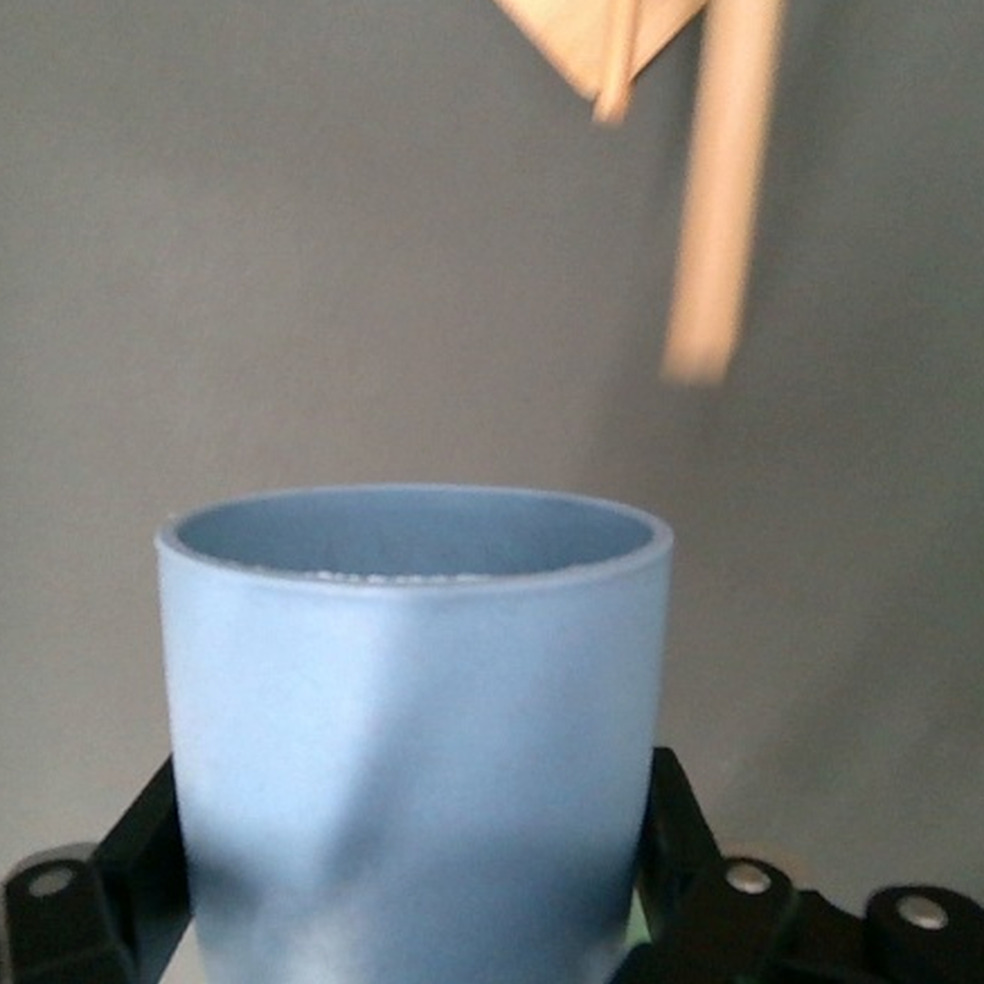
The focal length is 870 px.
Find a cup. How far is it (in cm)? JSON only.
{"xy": [415, 672], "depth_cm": 10.1}
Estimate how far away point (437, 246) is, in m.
0.474
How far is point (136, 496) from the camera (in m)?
0.588
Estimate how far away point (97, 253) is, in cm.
48.9
